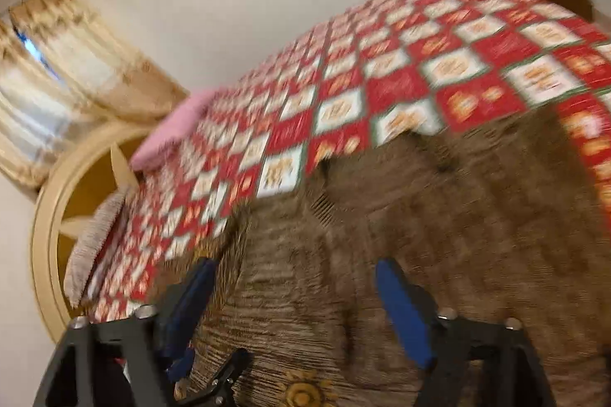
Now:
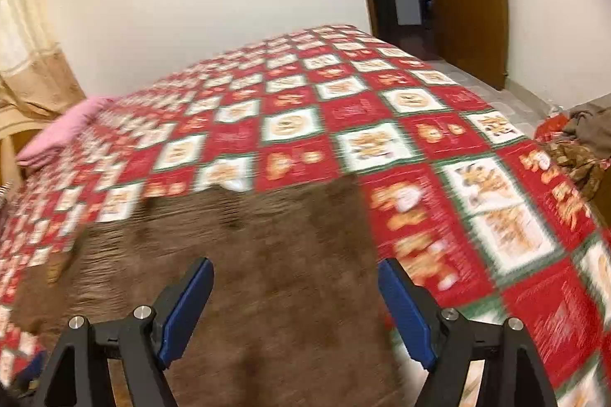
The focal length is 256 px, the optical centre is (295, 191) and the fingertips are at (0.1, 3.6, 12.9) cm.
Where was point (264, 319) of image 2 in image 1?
[521, 255]
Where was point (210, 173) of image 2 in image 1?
[386, 124]
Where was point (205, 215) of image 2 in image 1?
[407, 163]
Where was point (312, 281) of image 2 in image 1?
[553, 210]
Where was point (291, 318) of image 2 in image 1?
[548, 249]
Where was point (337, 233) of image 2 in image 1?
[564, 159]
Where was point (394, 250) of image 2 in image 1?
[596, 175]
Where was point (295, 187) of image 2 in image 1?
[495, 123]
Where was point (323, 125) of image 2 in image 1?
[485, 63]
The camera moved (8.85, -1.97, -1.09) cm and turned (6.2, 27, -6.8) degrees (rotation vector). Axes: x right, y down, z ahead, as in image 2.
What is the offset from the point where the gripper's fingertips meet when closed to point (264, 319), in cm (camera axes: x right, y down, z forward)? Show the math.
Same point in image 1: (521, 255)
Lens distortion: too large to triangulate
Depth by eye ≈ 16.4 cm
Right of the camera ≈ -2.1 cm
Down from the camera ≈ 9.0 cm
Offset = (right, down, depth) − fingertips = (-2.1, 9.0, 16.4) − (0.1, 3.6, 12.9) = (-2.2, 5.4, 3.5) cm
Between the fingers? no
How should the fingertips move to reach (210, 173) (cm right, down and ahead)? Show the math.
Same point in image 1: (386, 124)
Lens distortion: too large to triangulate
Depth by eye ≈ 32.7 cm
Right of the camera ≈ -11.3 cm
Down from the camera ≈ -2.4 cm
Offset = (right, down, depth) − fingertips = (-11.3, -2.4, 32.7) − (0.1, 3.6, 12.9) = (-11.4, -6.0, 19.8) cm
Between the fingers? no
